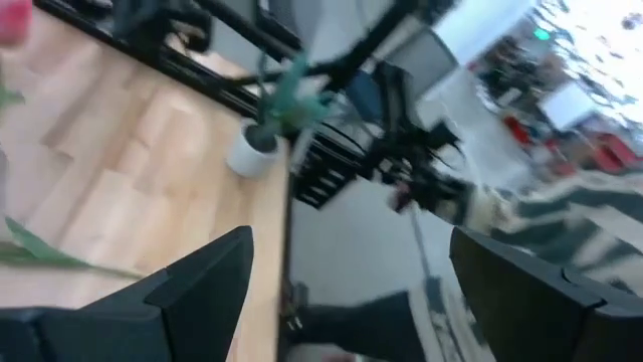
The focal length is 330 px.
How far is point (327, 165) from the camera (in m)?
0.899
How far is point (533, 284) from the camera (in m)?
0.070
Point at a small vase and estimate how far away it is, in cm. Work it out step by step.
Pixel: (248, 161)
Edge pixels: (233, 142), (273, 162)
Apparent span = √((273 - 233)² + (162 - 142)²) = 45 px
True span ≈ 8.9 cm
Distance from the camera = focal length · true span / apparent span = 330 · 8.9 / 45 = 65.3 cm
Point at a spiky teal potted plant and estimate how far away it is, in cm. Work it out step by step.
Pixel: (288, 112)
Edge pixels: (266, 170), (304, 54)
Apparent span = √((304 - 266)² + (170 - 54)²) = 122 px
True span ≈ 23.6 cm
Distance from the camera = focal length · true span / apparent span = 330 · 23.6 / 122 = 63.8 cm
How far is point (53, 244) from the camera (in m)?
0.405
